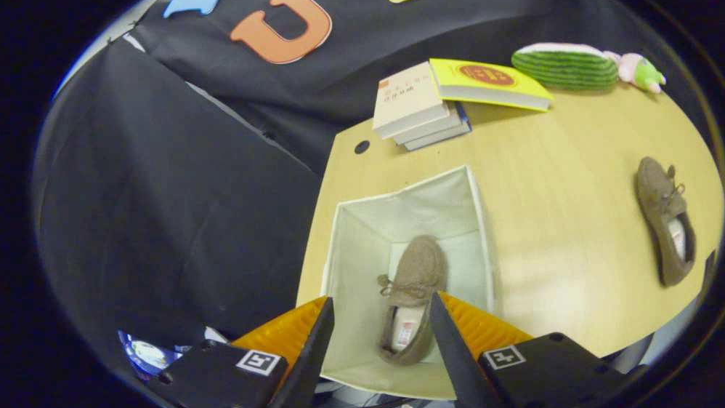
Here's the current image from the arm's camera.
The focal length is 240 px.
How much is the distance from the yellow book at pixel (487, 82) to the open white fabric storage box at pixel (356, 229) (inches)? 17.2 in.
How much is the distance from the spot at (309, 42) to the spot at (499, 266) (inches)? 33.2 in.
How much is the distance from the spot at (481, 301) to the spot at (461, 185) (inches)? 8.2 in.
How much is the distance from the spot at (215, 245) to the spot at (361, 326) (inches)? 28.0 in.
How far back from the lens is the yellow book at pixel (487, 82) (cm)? 39.3 cm.
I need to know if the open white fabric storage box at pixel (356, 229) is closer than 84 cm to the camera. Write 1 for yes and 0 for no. 1
